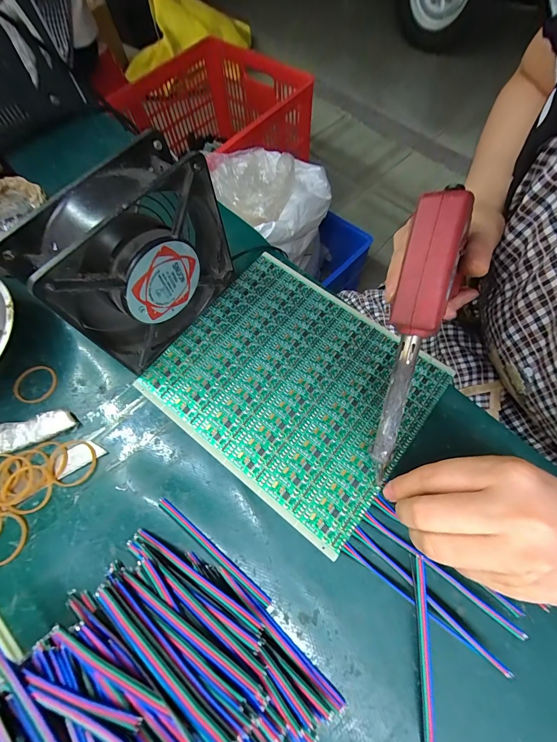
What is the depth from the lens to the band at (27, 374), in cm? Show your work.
Opposite edges: (13, 385), (57, 385)
Physical size across the view ≈ 3.6 cm
Size in the image = 57 - 13 = 44 px
Focal length ≈ 310 px
Depth = focal length * physical size / size in the image = 310 * 3.6 / 44 = 25.4 cm
